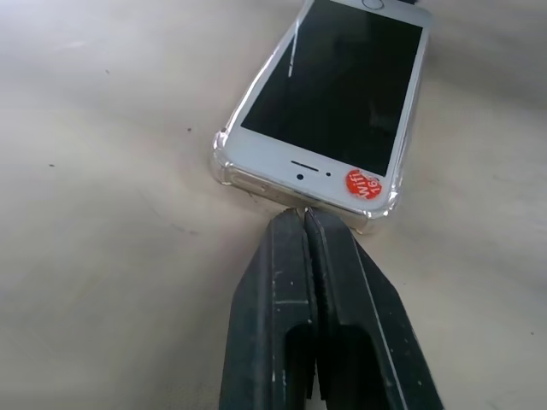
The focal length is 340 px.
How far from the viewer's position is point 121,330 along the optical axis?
0.09 meters

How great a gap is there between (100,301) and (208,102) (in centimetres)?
7.6

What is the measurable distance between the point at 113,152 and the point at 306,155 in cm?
6.4

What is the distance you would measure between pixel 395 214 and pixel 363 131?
0.100ft

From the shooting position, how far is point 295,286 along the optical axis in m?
0.06

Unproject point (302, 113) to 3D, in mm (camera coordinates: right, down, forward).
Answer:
(10, -32, 117)

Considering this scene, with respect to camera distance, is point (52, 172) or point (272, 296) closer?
point (272, 296)

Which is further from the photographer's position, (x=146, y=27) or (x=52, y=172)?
(x=146, y=27)

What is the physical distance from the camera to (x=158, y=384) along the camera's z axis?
8.0 cm

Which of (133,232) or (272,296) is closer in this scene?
(272,296)

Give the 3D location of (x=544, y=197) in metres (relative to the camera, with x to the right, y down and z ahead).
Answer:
(0.099, -0.003, 0.122)

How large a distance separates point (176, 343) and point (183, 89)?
0.09 m

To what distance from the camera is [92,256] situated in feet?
0.32

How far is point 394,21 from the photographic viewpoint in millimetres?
146

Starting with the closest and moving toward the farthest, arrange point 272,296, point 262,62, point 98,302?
1. point 272,296
2. point 98,302
3. point 262,62

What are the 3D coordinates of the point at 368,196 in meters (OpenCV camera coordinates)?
(0.029, -0.003, 0.105)

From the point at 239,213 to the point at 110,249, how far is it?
0.130 feet

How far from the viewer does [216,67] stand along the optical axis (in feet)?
0.43

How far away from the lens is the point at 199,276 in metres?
0.10

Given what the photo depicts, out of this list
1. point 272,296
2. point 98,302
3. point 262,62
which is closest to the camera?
point 272,296

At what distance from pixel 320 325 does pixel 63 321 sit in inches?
2.67

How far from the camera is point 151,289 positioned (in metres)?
0.09

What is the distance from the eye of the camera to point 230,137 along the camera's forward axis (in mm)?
108
